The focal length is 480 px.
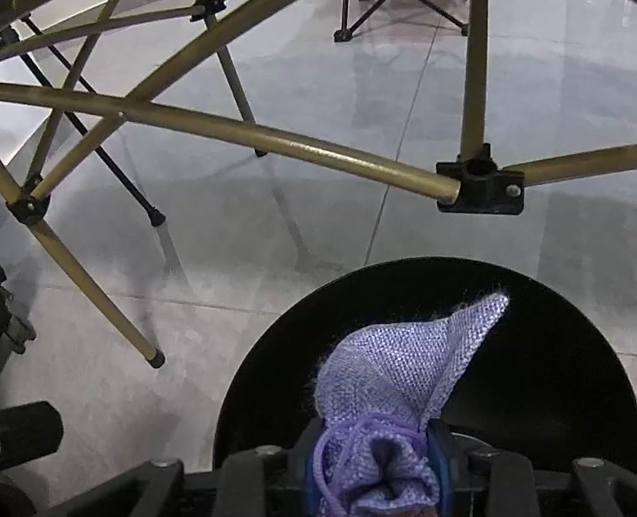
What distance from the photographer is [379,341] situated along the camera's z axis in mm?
155

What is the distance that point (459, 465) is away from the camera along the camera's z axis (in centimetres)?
9.4

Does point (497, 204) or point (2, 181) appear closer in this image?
point (497, 204)

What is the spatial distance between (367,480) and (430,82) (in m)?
0.898

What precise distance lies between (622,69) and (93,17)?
2.291 m

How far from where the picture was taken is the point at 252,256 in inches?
27.19

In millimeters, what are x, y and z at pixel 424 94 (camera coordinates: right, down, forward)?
(193, -316, 859)

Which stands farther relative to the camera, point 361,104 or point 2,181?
point 361,104

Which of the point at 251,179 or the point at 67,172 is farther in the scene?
the point at 251,179

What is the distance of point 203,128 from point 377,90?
28.21 inches

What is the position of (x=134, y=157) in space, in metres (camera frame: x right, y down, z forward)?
(-0.403, -0.226, 0.979)

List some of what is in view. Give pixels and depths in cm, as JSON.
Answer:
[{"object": "purple woven drawstring pouch", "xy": [401, 368], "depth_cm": 14.4}, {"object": "black round bin", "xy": [569, 356], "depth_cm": 23.7}]

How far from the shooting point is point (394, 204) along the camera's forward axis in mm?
687

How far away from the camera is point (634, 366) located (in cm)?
44.4

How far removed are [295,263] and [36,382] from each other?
0.462 meters

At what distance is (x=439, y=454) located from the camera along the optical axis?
10.2 centimetres

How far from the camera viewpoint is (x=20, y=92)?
0.264m

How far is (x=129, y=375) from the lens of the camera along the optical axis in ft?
2.015
